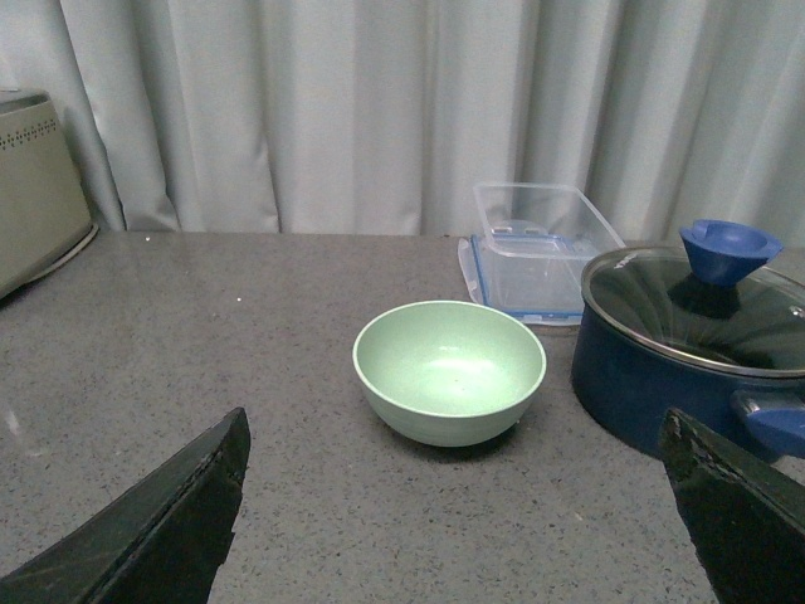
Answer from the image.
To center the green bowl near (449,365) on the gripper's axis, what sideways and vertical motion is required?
30 mm right / 183 mm down

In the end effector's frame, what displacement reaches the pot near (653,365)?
152 mm right / 122 mm down / 183 mm forward

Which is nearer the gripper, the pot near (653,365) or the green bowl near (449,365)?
The pot

